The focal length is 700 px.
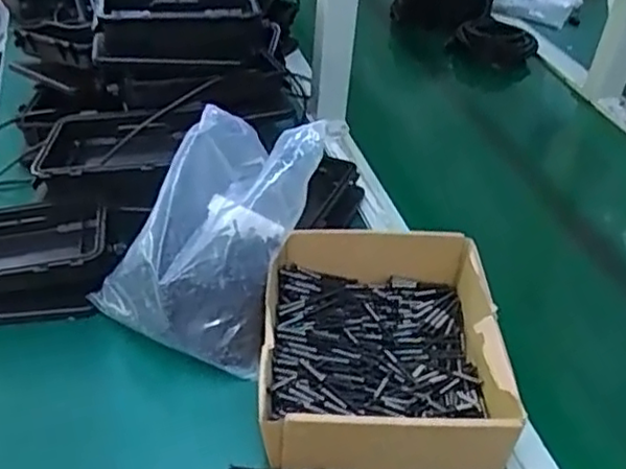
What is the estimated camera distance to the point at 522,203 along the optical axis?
1169mm

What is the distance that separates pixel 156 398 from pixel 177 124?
0.970 feet

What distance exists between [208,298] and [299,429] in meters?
0.14

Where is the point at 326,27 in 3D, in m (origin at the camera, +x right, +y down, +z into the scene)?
(0.016, -0.239, 0.816)

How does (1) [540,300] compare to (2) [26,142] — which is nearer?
(2) [26,142]

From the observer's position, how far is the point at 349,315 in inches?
24.36

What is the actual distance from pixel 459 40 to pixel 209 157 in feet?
2.16

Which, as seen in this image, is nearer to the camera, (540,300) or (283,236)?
(283,236)

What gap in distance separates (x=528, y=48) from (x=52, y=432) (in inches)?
35.45

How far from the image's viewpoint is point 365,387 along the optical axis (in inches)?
21.77

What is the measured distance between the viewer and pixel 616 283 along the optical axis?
111.2cm

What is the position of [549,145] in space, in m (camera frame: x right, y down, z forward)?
(0.381, -0.143, 1.133)

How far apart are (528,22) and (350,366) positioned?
0.86 m

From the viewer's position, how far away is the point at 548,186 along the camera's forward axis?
3.744 ft

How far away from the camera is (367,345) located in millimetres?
597

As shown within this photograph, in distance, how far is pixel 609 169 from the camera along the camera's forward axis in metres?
1.07

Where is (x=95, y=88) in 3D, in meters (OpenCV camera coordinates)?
(-0.258, -0.173, 0.831)

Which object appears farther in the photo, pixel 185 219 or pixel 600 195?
pixel 600 195

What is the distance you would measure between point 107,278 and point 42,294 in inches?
2.36

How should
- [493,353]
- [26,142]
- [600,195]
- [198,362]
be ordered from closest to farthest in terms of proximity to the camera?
[493,353]
[198,362]
[26,142]
[600,195]

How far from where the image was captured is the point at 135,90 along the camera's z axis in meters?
0.76

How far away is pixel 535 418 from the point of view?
4.082 feet

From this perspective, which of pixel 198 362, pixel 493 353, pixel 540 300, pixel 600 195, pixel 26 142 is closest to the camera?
pixel 493 353
